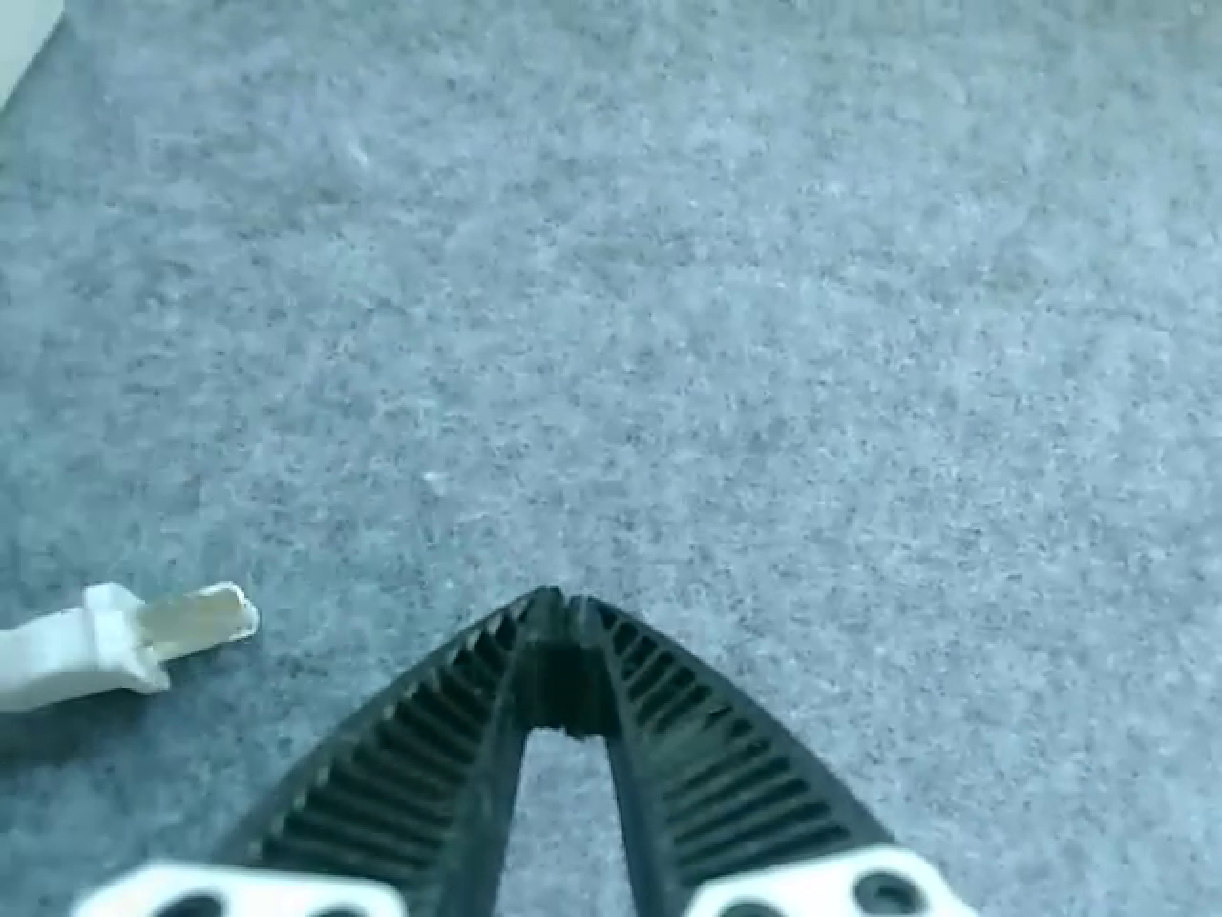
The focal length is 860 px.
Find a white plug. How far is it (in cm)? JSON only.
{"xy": [96, 644], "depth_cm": 11.9}
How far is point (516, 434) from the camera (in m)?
0.161
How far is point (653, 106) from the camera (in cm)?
19.3
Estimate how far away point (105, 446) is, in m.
0.146
